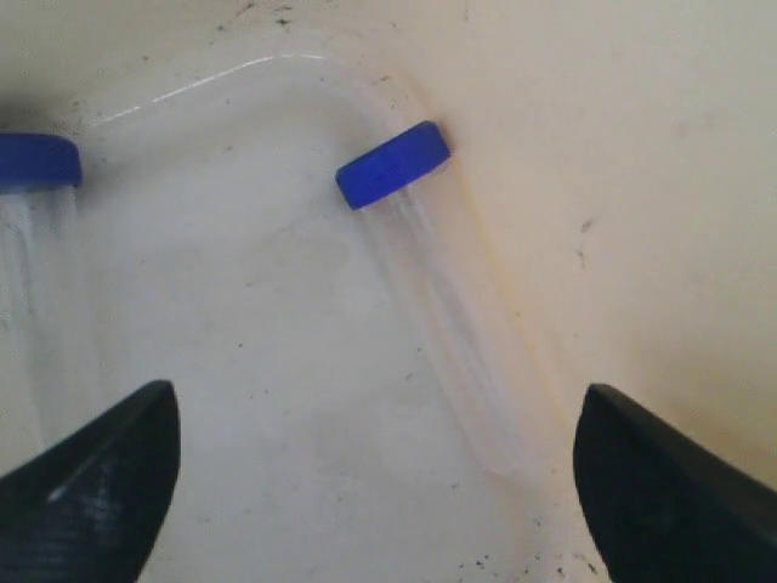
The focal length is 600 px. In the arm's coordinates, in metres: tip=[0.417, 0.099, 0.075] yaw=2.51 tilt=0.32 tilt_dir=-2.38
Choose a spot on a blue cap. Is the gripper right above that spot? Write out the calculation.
Blue cap: pixel (37, 160)
Going straight down, the gripper lands at: (367, 354)
Gap right in the picture ≈ -0.089 m
Gap up in the picture ≈ 0.056 m
Picture right, in the arm's axes = (cos(yaw), sin(yaw)) = (cos(2.51), sin(2.51)) = (-0.807, 0.590)
Picture up, in the arm's axes = (-sin(yaw), cos(yaw)) = (-0.590, -0.807)
Move = gap right × picture right + gap up × picture up = -0.089 × (-0.807, 0.590) + 0.056 × (-0.590, -0.807) = (0.039, -0.098) m
Goal = tip + move = (0.417, 0.099) + (0.039, -0.098) = (0.456, 0.001) m
Length of the move = √(0.039² + (-0.098)²) = 0.105 m
Lined up (within 0.02 m)? 0.105 ≥ 0.02, so no
